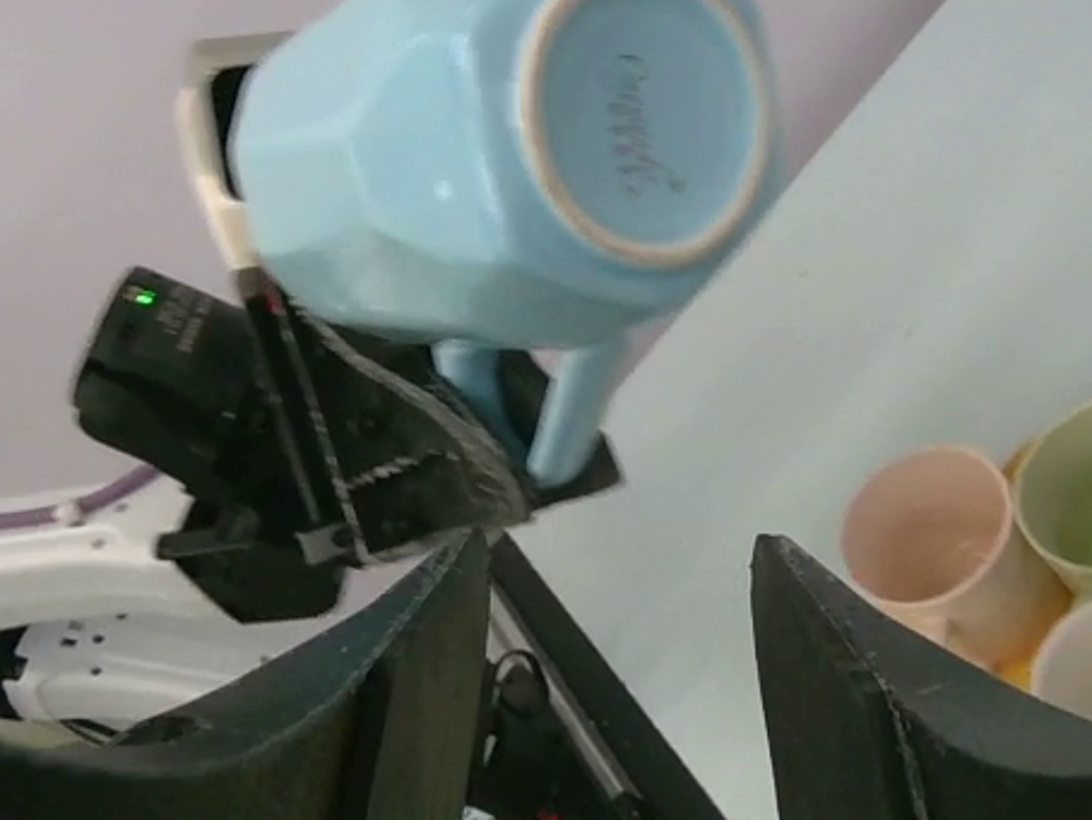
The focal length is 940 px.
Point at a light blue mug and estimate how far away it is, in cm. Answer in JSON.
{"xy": [515, 150], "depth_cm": 13.9}
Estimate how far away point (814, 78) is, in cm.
87.3
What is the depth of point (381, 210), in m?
0.154
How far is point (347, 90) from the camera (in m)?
0.155
